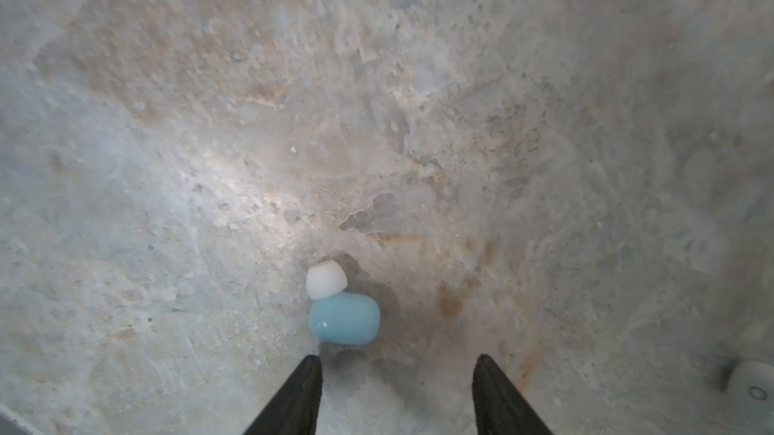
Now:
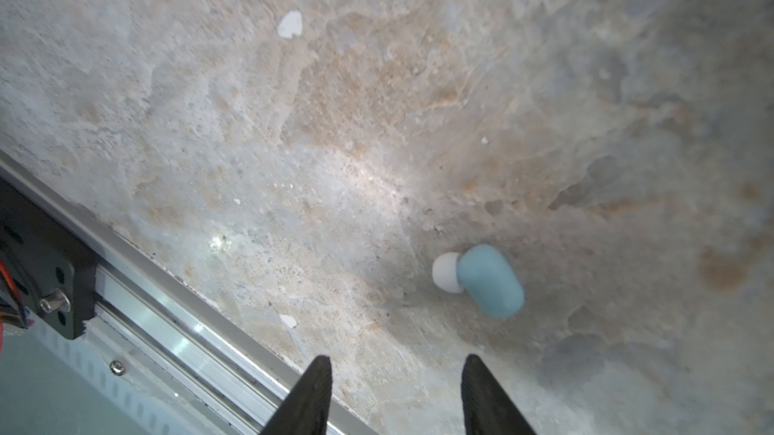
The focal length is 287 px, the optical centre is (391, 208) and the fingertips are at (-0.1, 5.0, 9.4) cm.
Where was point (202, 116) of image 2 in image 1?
out of view
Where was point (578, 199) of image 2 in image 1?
[363, 225]
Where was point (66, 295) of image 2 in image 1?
out of view
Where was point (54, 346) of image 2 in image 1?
out of view
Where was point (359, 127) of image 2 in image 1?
[157, 89]
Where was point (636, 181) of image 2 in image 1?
[405, 220]
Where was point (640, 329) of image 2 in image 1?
[395, 347]
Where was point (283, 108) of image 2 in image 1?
[48, 27]
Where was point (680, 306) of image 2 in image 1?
[422, 328]
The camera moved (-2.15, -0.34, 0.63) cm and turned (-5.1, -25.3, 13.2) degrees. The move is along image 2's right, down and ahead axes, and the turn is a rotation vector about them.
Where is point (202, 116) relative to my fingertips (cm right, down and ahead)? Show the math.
Same point in image 1: out of view, so can't triangulate
Depth by eye ≈ 11.1 cm
Right of the camera ≈ -7.3 cm
Down from the camera ≈ -3.4 cm
Offset = (right, down, depth) - fingertips = (-7.3, -3.4, 11.1) - (-0.1, 5.0, 9.4) = (-7.2, -8.4, 1.7) cm
Would the fingertips close on that exact spot? no
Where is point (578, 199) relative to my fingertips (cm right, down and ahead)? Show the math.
Same point in image 1: (363, 225)
Lens distortion: small
Without the rotation = (363, 225) rotated by (5.1, 25.3, -13.2) degrees = (495, 190)
Parallax in x = 495 - 578 = -83 px
Pixels from centre = 495 - 391 = 104 px
Depth = (focal length · move right - pixels from centre · move ahead) / parallax = (287 · (-2.15) - 104 · 0.63) / (-83) = (-617.05 - 65.52) / (-83) = -682.57 / (-83) = 8.2 cm
Right of the camera = (x - centre x) · depth / focal length = (578 - 391) · 8.2 / 287 = 5.3 cm
Down from the camera = (y - centre y) · depth / focal length = (199 - 208) · 8.2 / 287 = -0.3 cm
Offset = (right, down, depth) - fingertips = (5.3, -0.3, 8.2) - (-0.1, 5.0, 9.4) = (5.4, -5.3, -1.2) cm
Would the fingertips close on that exact spot? no
